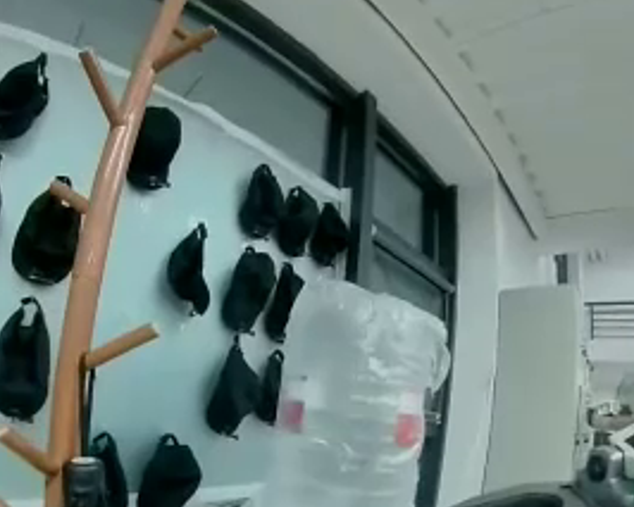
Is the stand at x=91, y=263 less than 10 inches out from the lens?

No

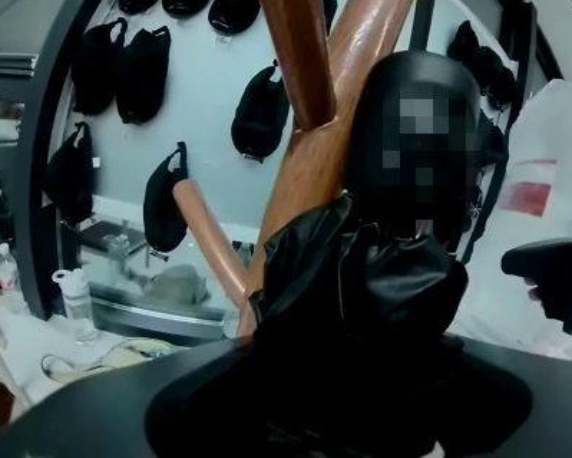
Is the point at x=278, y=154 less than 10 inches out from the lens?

No

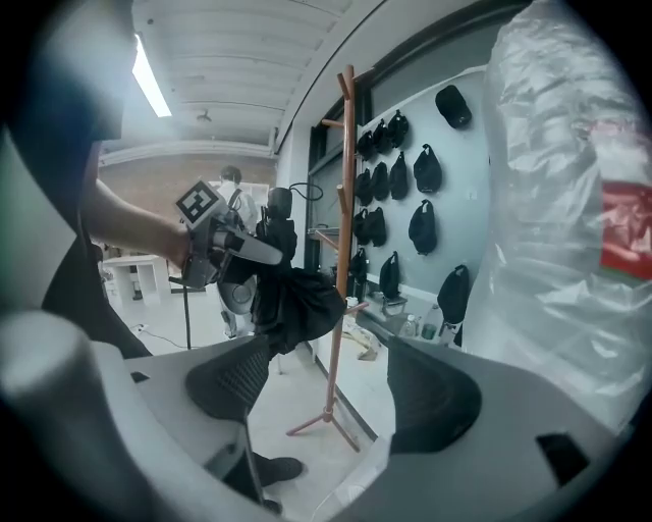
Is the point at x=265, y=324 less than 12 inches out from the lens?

Yes

